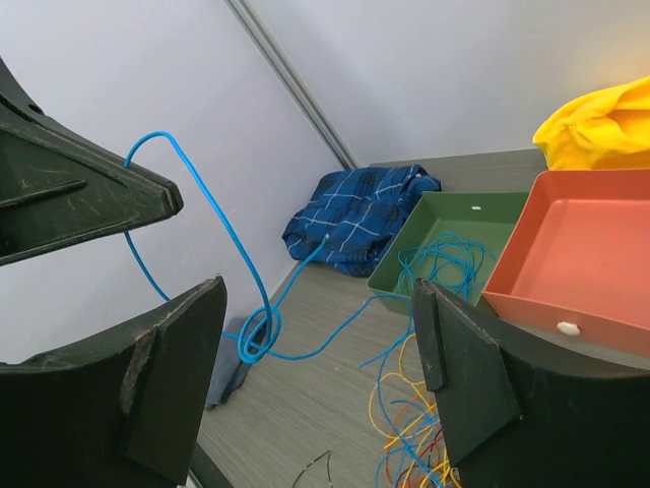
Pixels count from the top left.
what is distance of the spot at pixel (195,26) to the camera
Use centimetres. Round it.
Approx. 75 cm

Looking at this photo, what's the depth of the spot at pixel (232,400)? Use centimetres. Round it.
Approx. 69 cm

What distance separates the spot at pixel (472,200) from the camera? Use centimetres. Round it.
Approx. 61 cm

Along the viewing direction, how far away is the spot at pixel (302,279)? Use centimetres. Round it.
Approx. 82 cm

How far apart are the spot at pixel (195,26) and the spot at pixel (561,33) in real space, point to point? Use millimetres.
Approx. 623 mm

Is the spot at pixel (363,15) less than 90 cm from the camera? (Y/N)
Y

